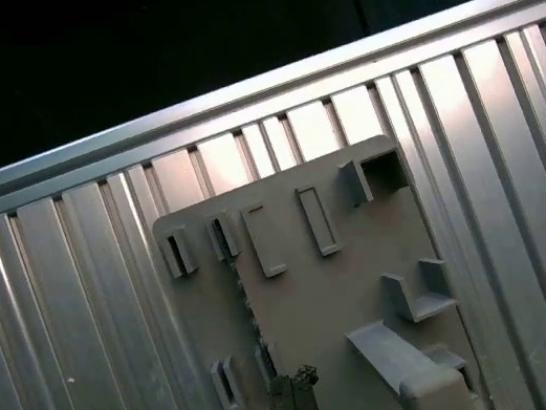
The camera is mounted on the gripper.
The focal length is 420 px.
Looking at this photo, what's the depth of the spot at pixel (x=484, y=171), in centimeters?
35.0 centimeters
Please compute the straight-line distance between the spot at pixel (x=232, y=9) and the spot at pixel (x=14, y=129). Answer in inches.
26.4 inches
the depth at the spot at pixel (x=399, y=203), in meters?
0.341 meters
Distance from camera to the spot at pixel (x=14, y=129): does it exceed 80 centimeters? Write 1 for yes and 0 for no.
1
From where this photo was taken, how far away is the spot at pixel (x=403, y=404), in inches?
8.2 inches
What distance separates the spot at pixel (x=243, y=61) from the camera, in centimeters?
113.1 centimeters
